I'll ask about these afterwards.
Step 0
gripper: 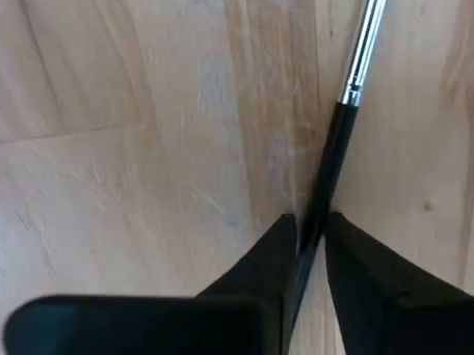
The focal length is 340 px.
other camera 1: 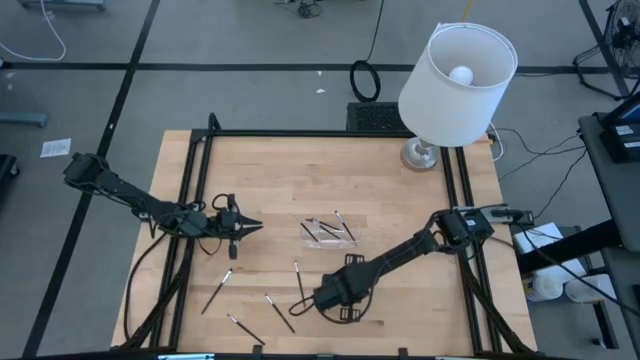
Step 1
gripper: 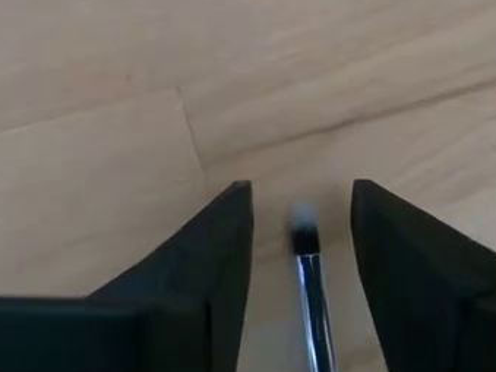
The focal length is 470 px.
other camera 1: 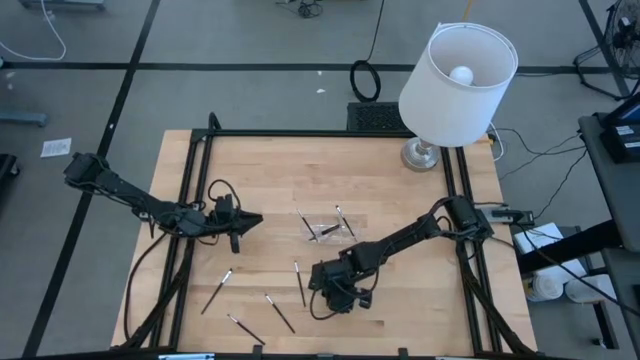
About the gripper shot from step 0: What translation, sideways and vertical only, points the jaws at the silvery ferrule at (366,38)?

Right by 1cm and up by 6cm.

